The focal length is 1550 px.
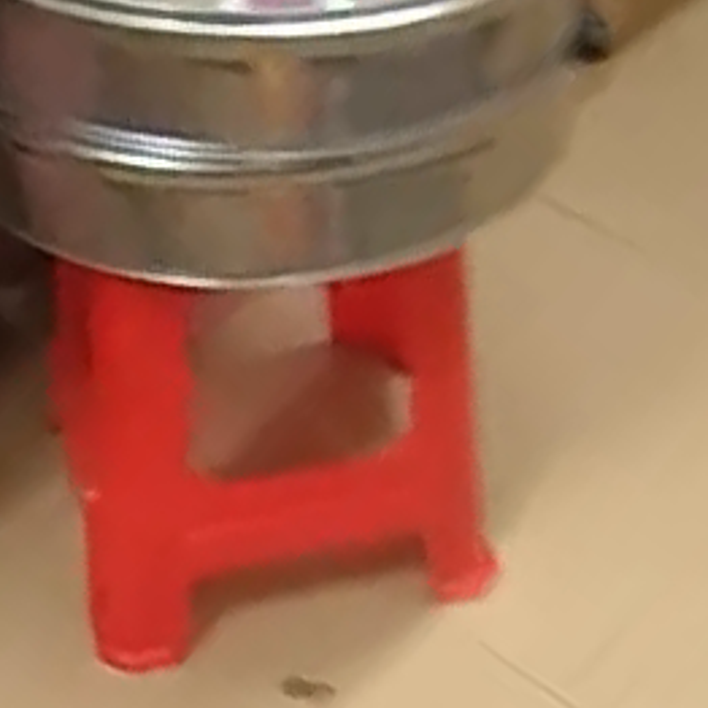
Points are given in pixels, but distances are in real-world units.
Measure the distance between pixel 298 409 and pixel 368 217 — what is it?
56.5cm

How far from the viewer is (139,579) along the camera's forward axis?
4.459 ft

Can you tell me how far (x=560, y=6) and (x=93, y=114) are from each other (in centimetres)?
33.0

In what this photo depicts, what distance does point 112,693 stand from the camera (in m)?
1.453

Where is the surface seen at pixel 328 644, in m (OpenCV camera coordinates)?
(-0.024, 0.274, 1.463)

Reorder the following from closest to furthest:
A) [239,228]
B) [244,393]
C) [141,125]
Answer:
[141,125] < [239,228] < [244,393]

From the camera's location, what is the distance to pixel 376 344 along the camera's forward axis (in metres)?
1.731

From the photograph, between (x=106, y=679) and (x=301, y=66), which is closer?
(x=301, y=66)

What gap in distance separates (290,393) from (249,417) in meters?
0.053

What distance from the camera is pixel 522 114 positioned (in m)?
1.343

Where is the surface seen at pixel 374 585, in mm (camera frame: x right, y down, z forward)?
(20, 224, 1504)

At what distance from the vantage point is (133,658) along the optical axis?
4.689 ft

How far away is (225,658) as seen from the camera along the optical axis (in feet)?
4.776

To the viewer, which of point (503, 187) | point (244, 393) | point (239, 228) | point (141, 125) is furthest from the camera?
point (244, 393)

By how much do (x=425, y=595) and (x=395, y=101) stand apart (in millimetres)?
530

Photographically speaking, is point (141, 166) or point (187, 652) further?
point (187, 652)

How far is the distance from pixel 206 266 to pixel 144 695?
49.1 centimetres

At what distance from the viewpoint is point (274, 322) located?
1648mm

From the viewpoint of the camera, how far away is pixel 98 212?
3.756 ft

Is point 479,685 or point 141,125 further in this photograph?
point 479,685

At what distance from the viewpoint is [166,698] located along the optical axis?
4.744 feet

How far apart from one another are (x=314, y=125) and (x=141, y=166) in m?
0.130

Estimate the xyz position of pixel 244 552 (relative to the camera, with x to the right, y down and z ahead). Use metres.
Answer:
(-0.097, 0.177, 1.379)
